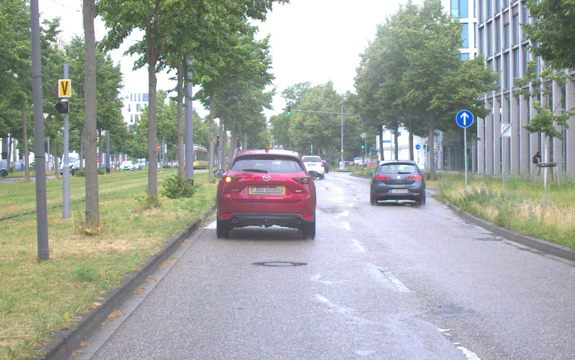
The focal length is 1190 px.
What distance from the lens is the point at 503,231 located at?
25.1 meters

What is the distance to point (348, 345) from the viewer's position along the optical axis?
32.1ft

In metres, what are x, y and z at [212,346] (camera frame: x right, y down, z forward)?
(-0.61, 1.34, 9.63)

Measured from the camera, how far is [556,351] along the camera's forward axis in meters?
9.63

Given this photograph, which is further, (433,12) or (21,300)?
(433,12)

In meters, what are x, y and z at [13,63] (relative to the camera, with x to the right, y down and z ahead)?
(-13.30, -5.58, 57.60)

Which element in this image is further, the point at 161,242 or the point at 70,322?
the point at 161,242

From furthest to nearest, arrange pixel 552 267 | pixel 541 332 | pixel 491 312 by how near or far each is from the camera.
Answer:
1. pixel 552 267
2. pixel 491 312
3. pixel 541 332

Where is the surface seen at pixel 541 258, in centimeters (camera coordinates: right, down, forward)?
(400, 123, 1878)

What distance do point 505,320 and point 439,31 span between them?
58026mm

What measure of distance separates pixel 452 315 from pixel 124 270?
4.23 m

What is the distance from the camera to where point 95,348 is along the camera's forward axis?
9.50 meters

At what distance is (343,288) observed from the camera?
14027 mm

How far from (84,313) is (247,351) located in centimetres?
164

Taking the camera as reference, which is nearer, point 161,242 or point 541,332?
point 541,332

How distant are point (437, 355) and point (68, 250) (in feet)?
29.9

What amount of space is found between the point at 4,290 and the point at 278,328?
3346 mm

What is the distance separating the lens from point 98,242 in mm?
18943

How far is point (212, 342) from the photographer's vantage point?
9971 mm

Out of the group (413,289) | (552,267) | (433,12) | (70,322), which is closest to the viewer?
(70,322)

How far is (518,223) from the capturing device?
24210 mm

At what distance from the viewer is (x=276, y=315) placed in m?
11.6

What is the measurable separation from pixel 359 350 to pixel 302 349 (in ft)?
1.48
